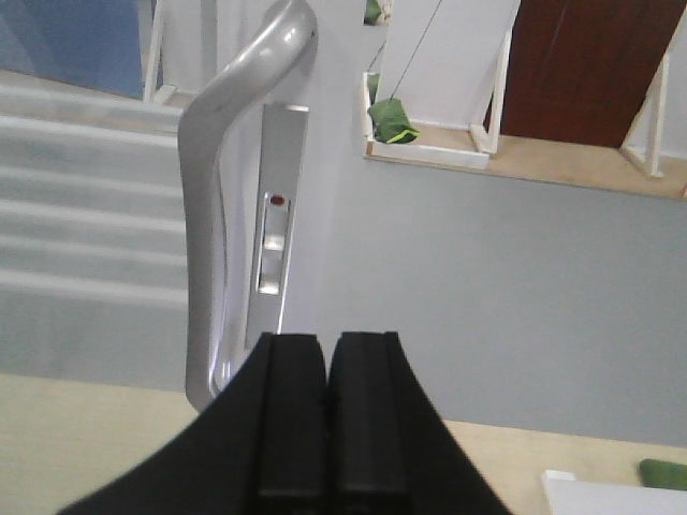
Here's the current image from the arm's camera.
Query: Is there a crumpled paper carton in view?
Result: no
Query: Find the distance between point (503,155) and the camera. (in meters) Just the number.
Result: 2.80
